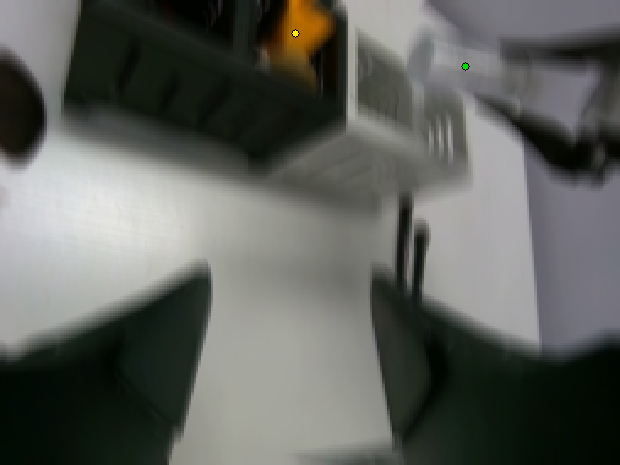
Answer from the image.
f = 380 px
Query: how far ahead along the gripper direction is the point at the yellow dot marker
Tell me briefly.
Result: Approx. 24.3cm.
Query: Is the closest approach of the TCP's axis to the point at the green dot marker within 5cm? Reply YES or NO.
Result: NO
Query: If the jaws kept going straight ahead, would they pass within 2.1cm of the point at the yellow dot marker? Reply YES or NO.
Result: YES
